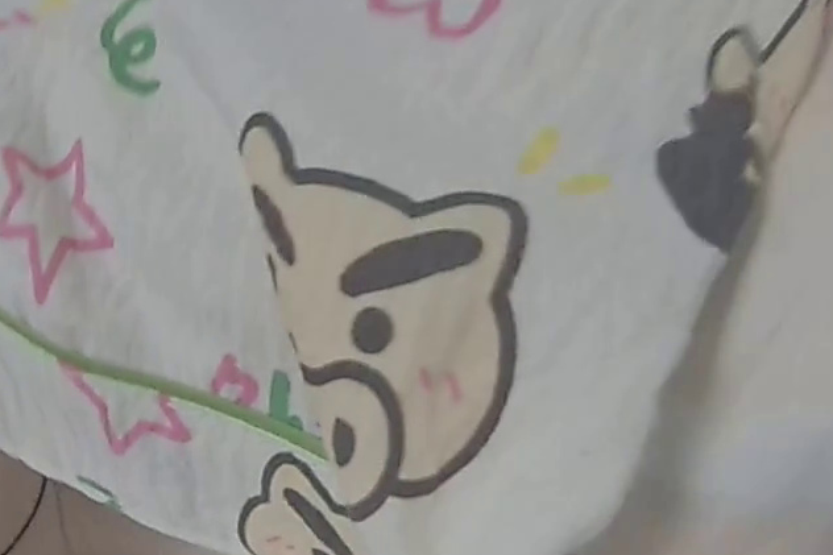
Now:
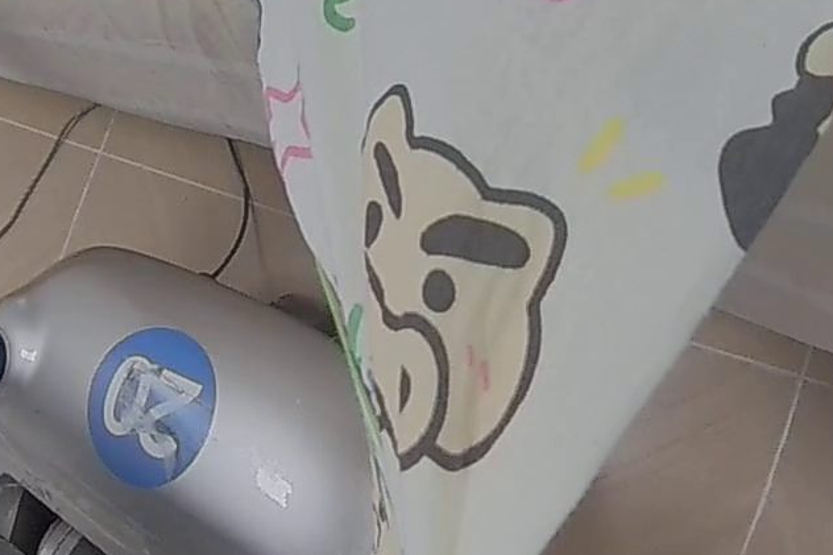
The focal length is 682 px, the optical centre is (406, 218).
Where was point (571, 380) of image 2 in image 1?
moved
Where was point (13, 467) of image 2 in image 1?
out of view
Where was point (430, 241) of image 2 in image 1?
moved
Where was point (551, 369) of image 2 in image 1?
moved
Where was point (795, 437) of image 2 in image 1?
out of view
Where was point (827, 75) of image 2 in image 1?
moved
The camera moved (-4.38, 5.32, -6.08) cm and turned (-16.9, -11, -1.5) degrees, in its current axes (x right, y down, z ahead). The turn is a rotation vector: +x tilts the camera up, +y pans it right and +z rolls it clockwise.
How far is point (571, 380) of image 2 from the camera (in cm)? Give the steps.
Match in image 1: it moved, so can't triangulate
Depth ~ 7.7 cm
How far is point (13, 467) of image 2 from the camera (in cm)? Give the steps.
Match in image 1: out of view, so can't triangulate
Depth ~ 42.7 cm
